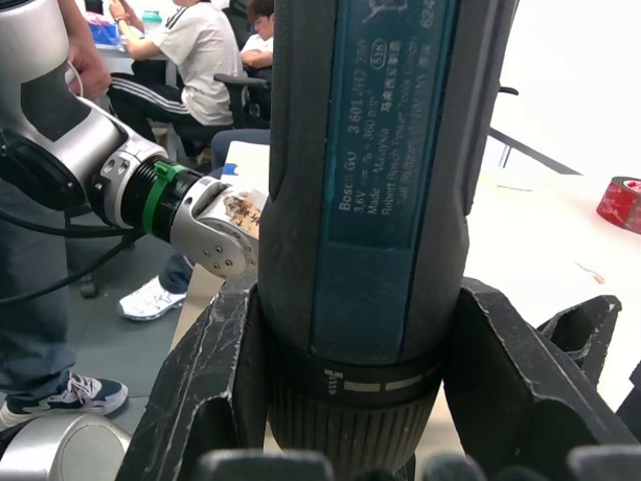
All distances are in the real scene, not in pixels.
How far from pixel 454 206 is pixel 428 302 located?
1.6 cm

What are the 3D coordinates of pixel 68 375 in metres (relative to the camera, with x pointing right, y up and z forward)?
(-0.561, -0.302, 0.916)

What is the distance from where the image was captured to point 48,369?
857 millimetres

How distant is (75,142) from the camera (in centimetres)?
26.3

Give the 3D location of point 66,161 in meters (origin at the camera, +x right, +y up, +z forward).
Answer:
(-0.159, 0.050, 0.256)

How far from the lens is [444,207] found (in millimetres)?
62

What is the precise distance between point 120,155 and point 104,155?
0.035 feet

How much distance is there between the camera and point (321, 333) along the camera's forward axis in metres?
0.07

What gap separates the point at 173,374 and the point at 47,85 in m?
0.25

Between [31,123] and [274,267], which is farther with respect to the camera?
[31,123]

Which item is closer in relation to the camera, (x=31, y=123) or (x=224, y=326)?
(x=224, y=326)

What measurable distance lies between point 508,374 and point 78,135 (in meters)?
0.29

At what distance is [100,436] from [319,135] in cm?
34.5

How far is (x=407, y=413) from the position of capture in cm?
7.8

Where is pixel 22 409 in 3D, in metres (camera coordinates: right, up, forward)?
(-0.639, -0.362, 0.883)

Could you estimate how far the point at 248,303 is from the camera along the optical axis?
0.07 m

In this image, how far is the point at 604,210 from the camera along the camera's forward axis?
0.58 m

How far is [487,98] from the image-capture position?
60mm

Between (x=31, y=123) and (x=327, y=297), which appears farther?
(x=31, y=123)

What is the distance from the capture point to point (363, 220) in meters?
0.06

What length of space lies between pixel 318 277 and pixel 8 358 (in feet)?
3.22
